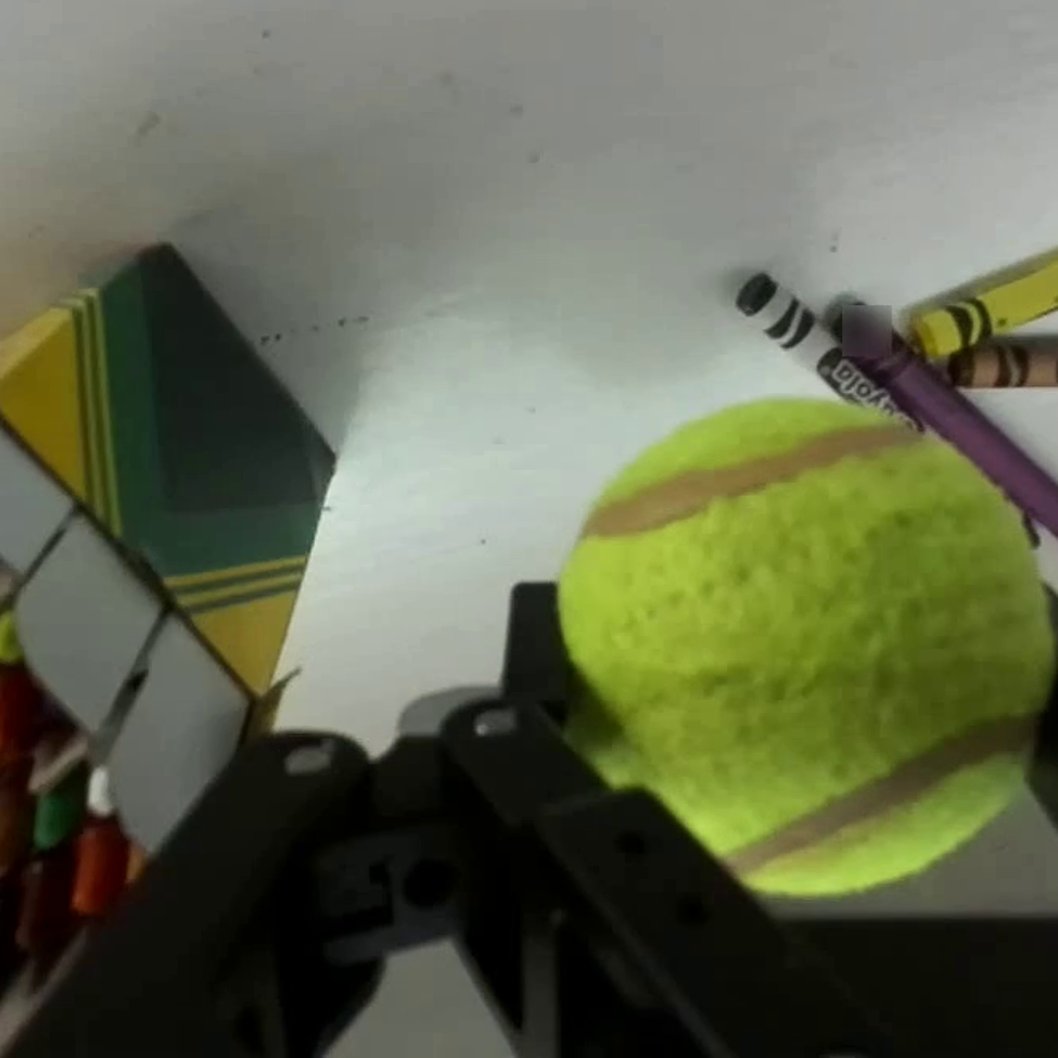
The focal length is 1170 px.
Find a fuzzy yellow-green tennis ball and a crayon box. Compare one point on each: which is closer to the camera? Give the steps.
Fuzzy yellow-green tennis ball: at (807, 595), depth: about 13.8 cm
Crayon box: at (178, 435), depth: about 19.5 cm
Depths: 13.8 < 19.5
Closer to the camera: fuzzy yellow-green tennis ball
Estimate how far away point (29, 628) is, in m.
0.141
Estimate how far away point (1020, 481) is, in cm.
26.3
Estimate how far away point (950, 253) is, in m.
0.243
